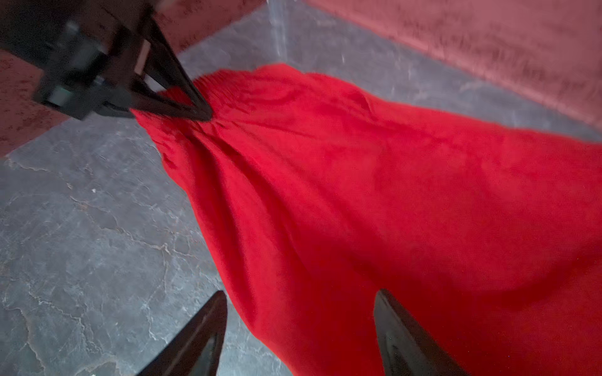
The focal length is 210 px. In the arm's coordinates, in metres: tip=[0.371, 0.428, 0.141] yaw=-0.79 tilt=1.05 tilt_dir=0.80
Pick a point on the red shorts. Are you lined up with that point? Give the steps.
Red shorts: at (390, 195)
Going straight down, the gripper lands at: (300, 317)
Offset right in the image ~ 0.096 m
Offset up in the image ~ 0.101 m
Image right, in the arm's axes = (cos(yaw), sin(yaw)) = (cos(-0.79), sin(-0.79)) = (0.704, -0.710)
Image up, in the arm's axes = (-sin(yaw), cos(yaw)) = (0.710, 0.704)
Move = offset right * image right + offset up * image up = 0.096 * (0.704, -0.710) + 0.101 * (0.710, 0.704) = (0.139, 0.003) m
Target = tip + move = (0.371, 0.428) + (0.139, 0.003) = (0.510, 0.431) m
Distance to move = sqrt(0.139**2 + 0.003**2) = 0.139 m
Lined up (within 0.02 m)? 0.139 >= 0.02, so no
